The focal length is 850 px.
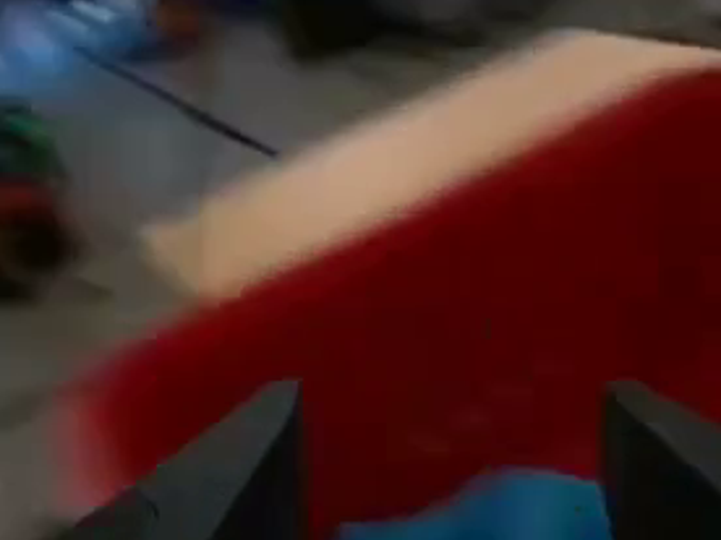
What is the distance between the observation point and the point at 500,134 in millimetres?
1100

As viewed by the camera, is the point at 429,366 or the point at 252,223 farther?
the point at 252,223

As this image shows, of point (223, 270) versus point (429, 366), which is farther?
point (223, 270)

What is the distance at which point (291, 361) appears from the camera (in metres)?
0.462

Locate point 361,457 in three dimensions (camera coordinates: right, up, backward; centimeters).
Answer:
(0.1, -11.1, -50.0)

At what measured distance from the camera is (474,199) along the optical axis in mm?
484

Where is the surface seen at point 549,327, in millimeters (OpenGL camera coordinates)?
(119, -36, -534)

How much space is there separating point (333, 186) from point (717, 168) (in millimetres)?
624

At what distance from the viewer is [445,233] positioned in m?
0.482

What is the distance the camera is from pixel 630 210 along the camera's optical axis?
1.748ft

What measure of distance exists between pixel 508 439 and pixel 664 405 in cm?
46.9

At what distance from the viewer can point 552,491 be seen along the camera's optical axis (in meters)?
0.440

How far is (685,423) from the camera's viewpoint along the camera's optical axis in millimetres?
90

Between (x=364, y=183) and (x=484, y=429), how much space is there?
1.888 feet

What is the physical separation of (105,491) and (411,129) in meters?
0.890

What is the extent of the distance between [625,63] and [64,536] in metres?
1.248

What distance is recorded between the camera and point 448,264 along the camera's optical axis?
1.605ft

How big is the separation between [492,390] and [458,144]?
61.7 centimetres

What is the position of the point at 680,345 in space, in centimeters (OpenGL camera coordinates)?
(22.1, -5.2, -58.3)

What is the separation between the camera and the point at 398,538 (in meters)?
0.467

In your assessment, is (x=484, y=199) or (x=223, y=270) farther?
(x=223, y=270)
